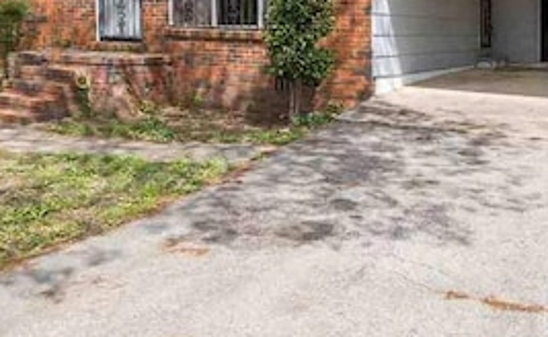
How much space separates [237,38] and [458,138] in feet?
11.7

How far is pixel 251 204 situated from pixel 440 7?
23.6 ft

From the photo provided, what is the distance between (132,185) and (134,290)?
2.19m

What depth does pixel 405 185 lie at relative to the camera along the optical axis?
6011 millimetres

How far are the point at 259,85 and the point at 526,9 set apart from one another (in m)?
7.16

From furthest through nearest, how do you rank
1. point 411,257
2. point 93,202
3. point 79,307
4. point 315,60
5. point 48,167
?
point 315,60 > point 48,167 > point 93,202 > point 411,257 > point 79,307

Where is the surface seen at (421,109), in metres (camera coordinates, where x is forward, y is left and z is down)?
(8.87, -1.64, -0.66)

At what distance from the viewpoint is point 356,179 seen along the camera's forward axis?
6.22 m

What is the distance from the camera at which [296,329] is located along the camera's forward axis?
3.56m

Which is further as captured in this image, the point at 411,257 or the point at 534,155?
the point at 534,155

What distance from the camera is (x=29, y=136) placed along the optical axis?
842cm

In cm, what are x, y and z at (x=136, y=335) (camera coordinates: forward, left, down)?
(349, 60, 72)

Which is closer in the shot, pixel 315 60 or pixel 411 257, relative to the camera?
pixel 411 257

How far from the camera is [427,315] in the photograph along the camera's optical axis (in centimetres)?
374

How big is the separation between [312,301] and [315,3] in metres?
5.05

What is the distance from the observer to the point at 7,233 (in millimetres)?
4897

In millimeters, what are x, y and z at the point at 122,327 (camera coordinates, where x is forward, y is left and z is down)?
(3569, 679, 701)

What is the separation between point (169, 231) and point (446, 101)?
5232 mm

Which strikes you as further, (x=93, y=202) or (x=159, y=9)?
(x=159, y=9)

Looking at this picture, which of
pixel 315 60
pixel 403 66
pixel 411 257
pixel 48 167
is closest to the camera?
pixel 411 257

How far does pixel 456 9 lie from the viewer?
1268cm

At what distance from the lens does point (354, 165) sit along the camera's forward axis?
6.68 meters

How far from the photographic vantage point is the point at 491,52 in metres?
14.9
